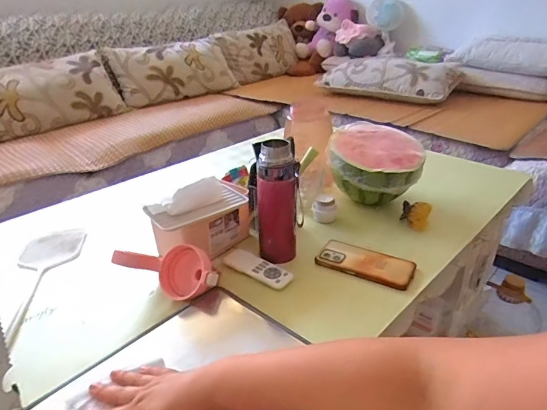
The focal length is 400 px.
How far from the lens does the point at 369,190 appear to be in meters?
0.81

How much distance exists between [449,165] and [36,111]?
5.044ft

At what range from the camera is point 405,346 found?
13.52 inches

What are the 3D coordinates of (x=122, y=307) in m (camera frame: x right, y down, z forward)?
(-0.238, 0.162, 0.638)

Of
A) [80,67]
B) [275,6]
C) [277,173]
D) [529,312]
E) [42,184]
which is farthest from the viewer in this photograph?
[275,6]

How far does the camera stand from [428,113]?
1.82 m

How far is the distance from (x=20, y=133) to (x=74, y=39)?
2.054 ft

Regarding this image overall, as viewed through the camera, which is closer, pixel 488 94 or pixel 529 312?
pixel 529 312

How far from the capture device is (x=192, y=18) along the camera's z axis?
226.0cm

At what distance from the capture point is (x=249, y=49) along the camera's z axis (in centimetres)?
229.9

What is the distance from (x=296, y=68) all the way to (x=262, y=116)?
2.637ft

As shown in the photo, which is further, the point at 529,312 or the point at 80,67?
the point at 80,67

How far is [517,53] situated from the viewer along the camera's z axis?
174.9 centimetres

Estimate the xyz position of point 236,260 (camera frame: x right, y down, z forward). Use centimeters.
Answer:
(-6.5, 9.7, 70.8)

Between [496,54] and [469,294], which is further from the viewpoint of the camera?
[496,54]

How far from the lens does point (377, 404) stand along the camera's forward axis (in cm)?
33.0

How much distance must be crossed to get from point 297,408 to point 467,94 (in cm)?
188.7

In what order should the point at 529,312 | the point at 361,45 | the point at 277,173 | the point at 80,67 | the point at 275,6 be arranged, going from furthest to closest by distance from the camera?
the point at 275,6 → the point at 361,45 → the point at 80,67 → the point at 529,312 → the point at 277,173

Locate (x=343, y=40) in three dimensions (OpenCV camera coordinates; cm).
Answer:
(40.4, -94.7, 229.8)

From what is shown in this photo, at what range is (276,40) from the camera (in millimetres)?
2446

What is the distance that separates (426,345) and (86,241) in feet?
2.28

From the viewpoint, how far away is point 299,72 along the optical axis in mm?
2538

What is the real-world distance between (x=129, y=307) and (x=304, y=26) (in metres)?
2.36
